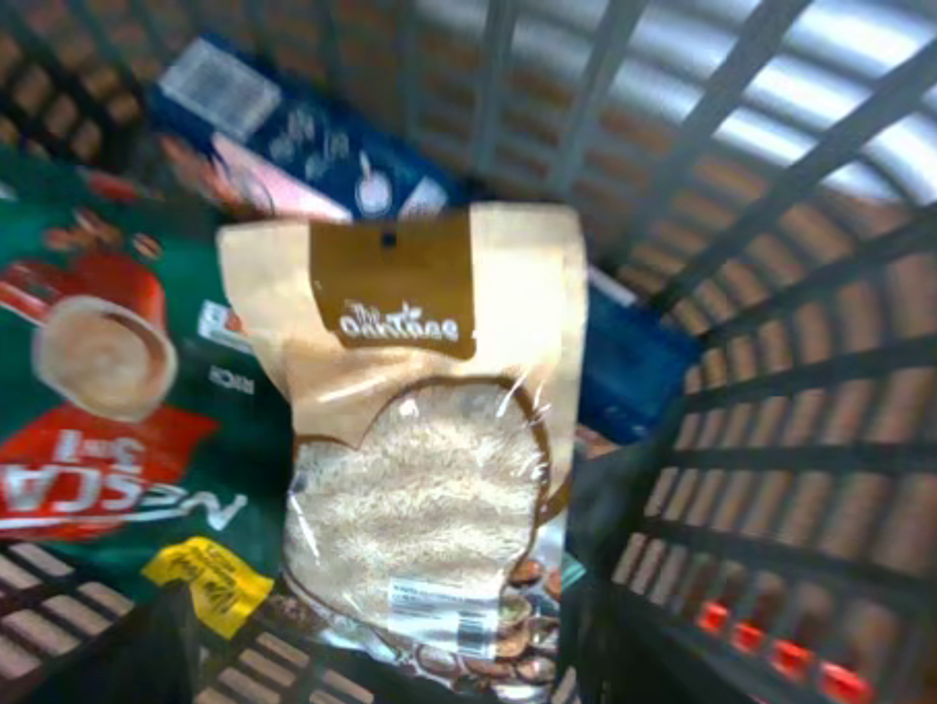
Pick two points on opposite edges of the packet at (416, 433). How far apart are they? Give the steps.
Actual size ≈ 21.0 cm
Edge pixels: (399, 224), (437, 681)
Size in the image = √((437 - 399)² + (681 - 224)²) = 459 px
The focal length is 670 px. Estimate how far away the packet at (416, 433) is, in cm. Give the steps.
Distance = focal length × actual size / size in the image = 670 × 21.0 / 459 = 30.7 cm
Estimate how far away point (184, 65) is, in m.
0.306
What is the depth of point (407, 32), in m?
0.243
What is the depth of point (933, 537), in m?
0.157
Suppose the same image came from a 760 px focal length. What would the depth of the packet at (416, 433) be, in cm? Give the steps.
Distance = focal length × actual size / size in the image = 760 × 21.0 / 459 = 34.8 cm
